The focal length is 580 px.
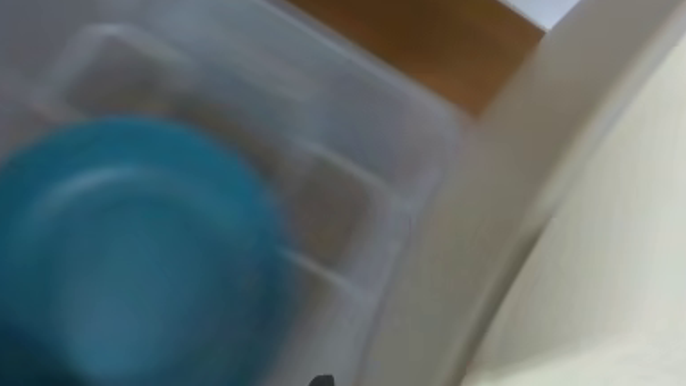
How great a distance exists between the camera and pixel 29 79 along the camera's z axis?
411 mm

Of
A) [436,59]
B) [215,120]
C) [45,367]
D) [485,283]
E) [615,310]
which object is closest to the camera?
[485,283]

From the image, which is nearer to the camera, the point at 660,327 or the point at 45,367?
the point at 660,327

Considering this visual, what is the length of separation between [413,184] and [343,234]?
0.064 metres

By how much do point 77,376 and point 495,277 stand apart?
1.231 ft

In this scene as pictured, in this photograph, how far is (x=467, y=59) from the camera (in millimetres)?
452

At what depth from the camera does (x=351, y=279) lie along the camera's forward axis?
40.6cm

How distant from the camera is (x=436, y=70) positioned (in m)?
0.447

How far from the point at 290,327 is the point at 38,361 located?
16.1cm

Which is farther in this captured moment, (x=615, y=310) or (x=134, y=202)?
(x=134, y=202)

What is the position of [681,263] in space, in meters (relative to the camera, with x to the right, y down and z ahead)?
(0.061, 0.013, 0.104)

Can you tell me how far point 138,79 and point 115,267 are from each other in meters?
0.135

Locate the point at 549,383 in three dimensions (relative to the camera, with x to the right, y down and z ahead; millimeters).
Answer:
(37, 34, 104)

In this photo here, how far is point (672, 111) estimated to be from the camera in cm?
9.3

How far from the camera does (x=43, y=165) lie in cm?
37.2

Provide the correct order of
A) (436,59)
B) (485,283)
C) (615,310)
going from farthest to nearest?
1. (436,59)
2. (615,310)
3. (485,283)

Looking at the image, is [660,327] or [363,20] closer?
[660,327]

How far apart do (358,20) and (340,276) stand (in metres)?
0.197

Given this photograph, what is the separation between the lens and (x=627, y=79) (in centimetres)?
6.0

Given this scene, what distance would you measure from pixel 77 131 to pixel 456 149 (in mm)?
262

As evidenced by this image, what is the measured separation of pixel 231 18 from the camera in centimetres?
43.6

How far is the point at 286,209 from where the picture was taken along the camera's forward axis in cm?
40.9

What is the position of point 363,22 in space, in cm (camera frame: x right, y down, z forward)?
(1.6, -13.2, 44.9)
